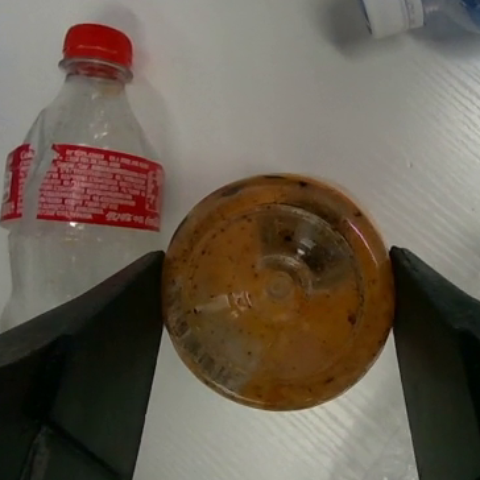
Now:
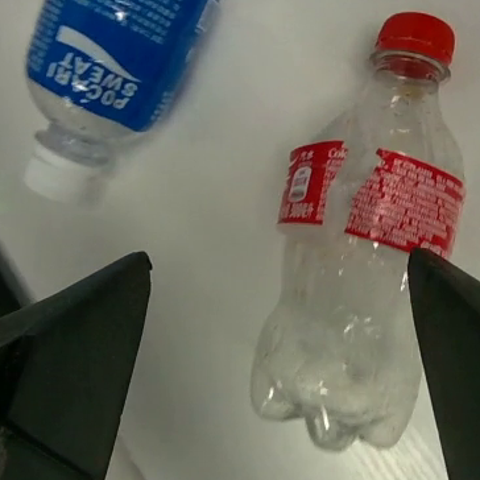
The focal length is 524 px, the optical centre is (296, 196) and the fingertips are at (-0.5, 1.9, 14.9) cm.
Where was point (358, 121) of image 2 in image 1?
[43, 124]
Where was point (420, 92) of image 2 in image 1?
[105, 90]
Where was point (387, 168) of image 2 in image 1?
[61, 158]
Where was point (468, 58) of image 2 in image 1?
[155, 54]
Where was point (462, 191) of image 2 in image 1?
[145, 165]
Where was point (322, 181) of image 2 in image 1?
[18, 180]
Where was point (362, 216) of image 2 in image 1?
[48, 202]
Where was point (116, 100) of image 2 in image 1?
out of view
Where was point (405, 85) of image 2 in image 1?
[91, 86]
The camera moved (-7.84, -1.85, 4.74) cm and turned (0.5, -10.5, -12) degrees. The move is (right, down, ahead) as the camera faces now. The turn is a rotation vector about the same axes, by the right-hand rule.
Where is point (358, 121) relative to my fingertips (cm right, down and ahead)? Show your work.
Same point in image 1: (43, 124)
Lens distortion: small
Without the rotation = (43, 124) rotated by (-0.5, 10.5, 12) degrees = (171, 95)
Disparity in x = 171 - 358 = -187 px
Pixels from centre = 171 - 296 = -125 px
Depth = (focal length * move right - pixels from centre * move ahead) / disparity = (524 * (-7.84) - (-125) * 4.74) / (-187) = (-4108.16 - (-592.5)) / (-187) = -3515.66 / (-187) = 18.8 cm
Right of the camera = (x - centre x) * depth / focal length = (358 - 296) * 18.8 / 524 = 2.2 cm
Down from the camera = (y - centre y) * depth / focal length = (121 - 196) * 18.8 / 524 = -2.7 cm
From the fingertips = (right, down, depth) - fingertips = (2.2, -2.7, 18.8) - (-0.5, 1.9, 14.9) = (2.7, -4.6, 3.9) cm
Between the fingers? no
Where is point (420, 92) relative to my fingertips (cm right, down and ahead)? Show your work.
Same point in image 1: (105, 90)
Lens distortion: small
Without the rotation = (105, 90) rotated by (-0.5, 10.5, 12) degrees = (232, 73)
Disparity in x = 232 - 420 = -188 px
Pixels from centre = 232 - 296 = -64 px
Depth = (focal length * move right - pixels from centre * move ahead) / disparity = (524 * (-7.84) - (-64) * 4.74) / (-188) = (-4108.16 - (-303.36)) / (-188) = -3804.8 / (-188) = 20.2 cm
Right of the camera = (x - centre x) * depth / focal length = (420 - 296) * 20.2 / 524 = 4.8 cm
Down from the camera = (y - centre y) * depth / focal length = (92 - 196) * 20.2 / 524 = -4.0 cm
From the fingertips = (right, down, depth) - fingertips = (4.8, -4.0, 20.2) - (-0.5, 1.9, 14.9) = (5.3, -5.9, 5.3) cm
Between the fingers? no
